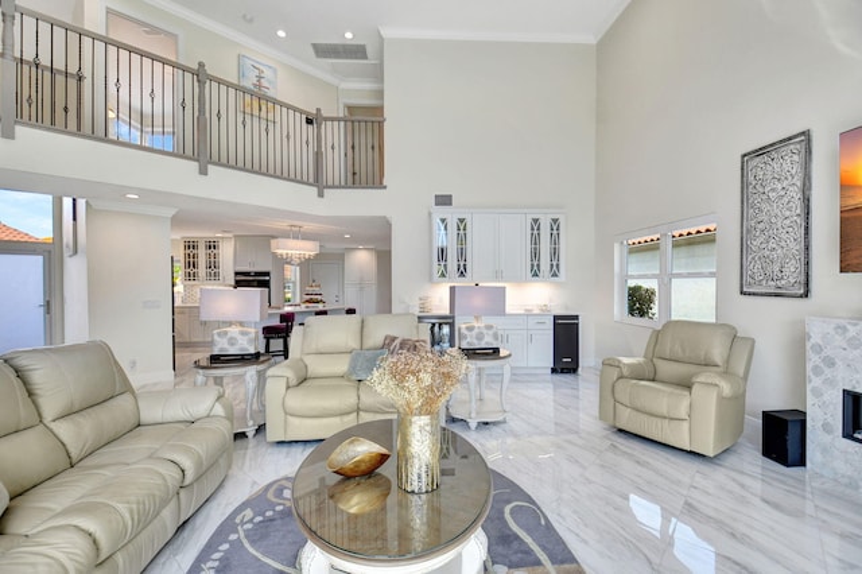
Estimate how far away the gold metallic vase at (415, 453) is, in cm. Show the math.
Edges: (418, 415), (418, 494)
Actual size ≈ 32.6 cm
Apparent size = 494 − 415 = 79 px
Focal length ≈ 380 px
Distance = focal length × actual size ÷ apparent size = 380 × 32.6 ÷ 79 = 156.8 cm
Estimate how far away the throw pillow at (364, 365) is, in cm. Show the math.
Edges: (381, 348), (357, 381)
Actual size ≈ 37.1 cm
Apparent size = √((381 − 357)² + (381 − 348)²) = 41 px
Distance = focal length × actual size ÷ apparent size = 380 × 37.1 ÷ 41 = 343.9 cm
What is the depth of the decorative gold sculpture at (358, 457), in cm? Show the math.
Edges: (328, 457), (389, 457)
Actual size ≈ 26.7 cm
Apparent size = 389 − 328 = 61 px
Distance = focal length × actual size ÷ apparent size = 380 × 26.7 ÷ 61 = 166.3 cm
